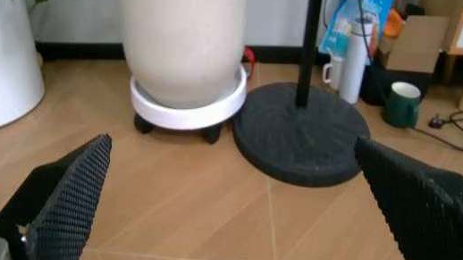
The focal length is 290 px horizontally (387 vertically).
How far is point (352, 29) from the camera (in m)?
1.019
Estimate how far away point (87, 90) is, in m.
1.210
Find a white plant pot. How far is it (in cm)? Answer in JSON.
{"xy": [182, 6], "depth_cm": 73.0}
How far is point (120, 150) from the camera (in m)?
0.926
